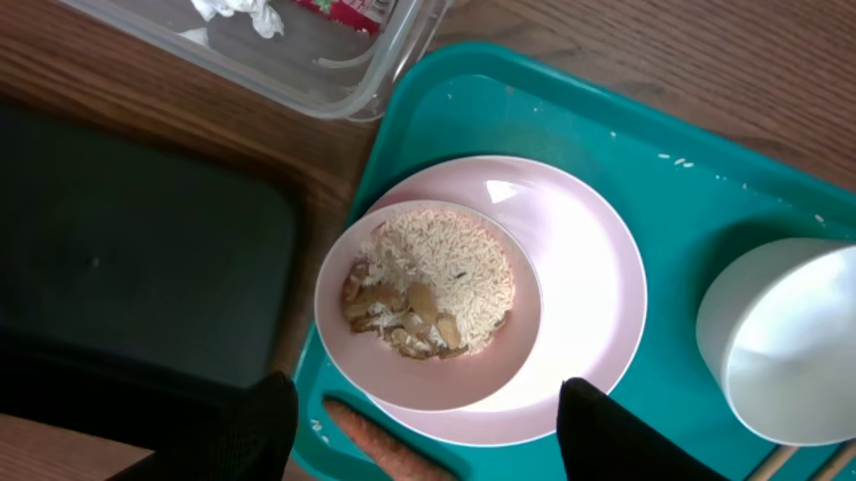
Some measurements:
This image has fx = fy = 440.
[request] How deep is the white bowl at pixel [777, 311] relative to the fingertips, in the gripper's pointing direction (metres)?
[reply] 0.157
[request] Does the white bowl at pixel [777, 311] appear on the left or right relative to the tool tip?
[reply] right
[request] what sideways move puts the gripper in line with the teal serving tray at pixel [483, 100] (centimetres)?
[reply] right 3.1
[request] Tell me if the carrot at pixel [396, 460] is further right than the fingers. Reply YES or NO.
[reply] NO
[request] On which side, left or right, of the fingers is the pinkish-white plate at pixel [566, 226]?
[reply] right
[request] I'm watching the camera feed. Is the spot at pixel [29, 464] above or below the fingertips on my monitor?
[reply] below
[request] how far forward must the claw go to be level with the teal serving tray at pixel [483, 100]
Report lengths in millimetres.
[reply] 188
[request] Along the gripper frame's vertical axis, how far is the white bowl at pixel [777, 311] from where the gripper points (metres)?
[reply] down 0.089
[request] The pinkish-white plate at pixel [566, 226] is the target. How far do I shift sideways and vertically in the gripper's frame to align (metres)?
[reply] right 0.082 / down 0.033
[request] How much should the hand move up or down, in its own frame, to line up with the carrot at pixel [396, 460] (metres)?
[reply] down 0.189
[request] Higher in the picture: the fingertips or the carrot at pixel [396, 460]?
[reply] the fingertips
